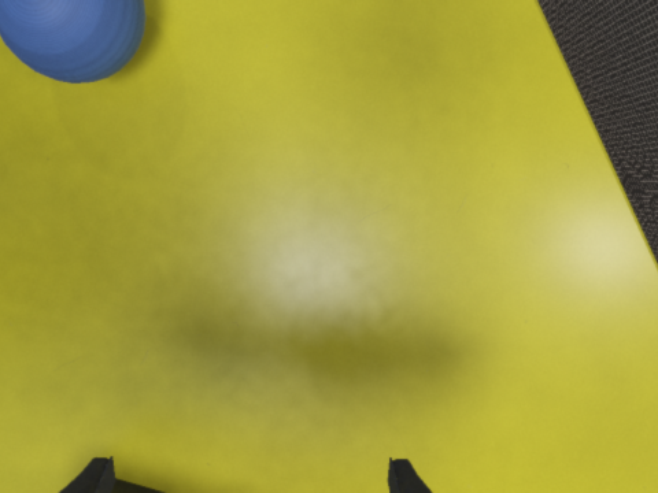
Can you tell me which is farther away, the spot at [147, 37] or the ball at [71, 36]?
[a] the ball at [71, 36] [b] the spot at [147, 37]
b
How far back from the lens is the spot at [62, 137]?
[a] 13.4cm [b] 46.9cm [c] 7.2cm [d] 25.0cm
d
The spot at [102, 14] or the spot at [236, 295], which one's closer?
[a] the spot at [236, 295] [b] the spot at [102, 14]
b
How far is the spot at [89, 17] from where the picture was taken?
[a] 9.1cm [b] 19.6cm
b
